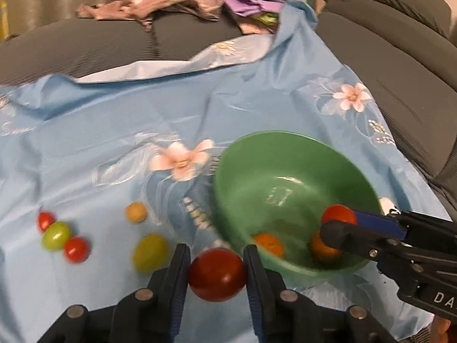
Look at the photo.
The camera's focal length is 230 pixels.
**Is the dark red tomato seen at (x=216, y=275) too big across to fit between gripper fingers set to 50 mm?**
No.

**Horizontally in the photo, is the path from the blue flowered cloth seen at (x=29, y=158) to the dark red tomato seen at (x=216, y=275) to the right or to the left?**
right

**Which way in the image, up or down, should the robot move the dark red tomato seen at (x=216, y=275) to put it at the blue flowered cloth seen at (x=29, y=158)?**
up

